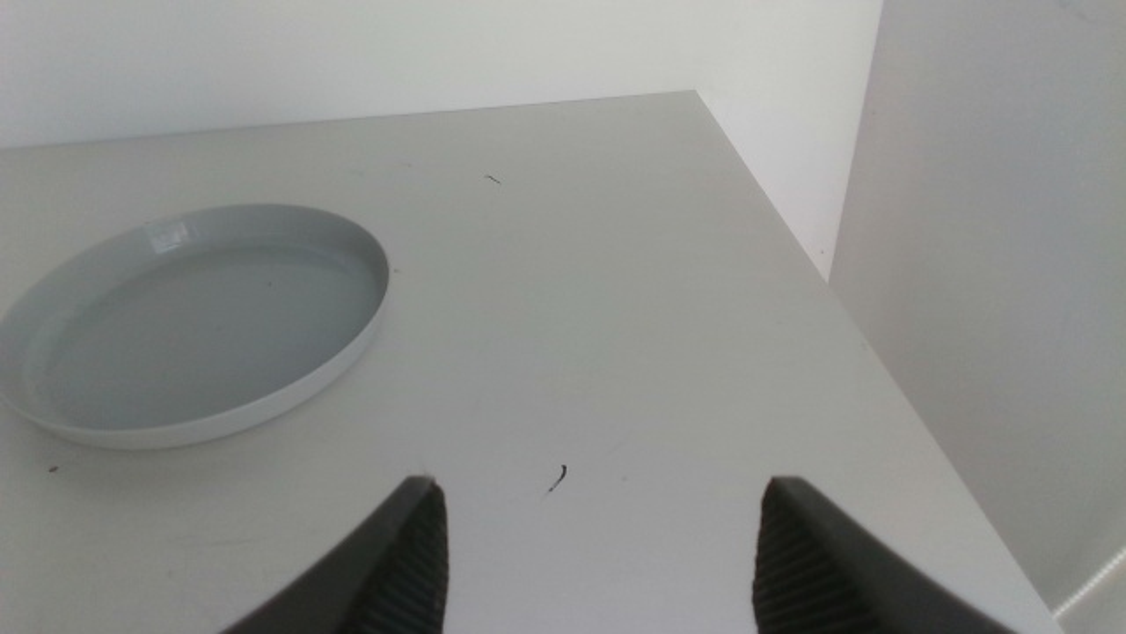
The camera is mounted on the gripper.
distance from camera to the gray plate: 41.1cm.
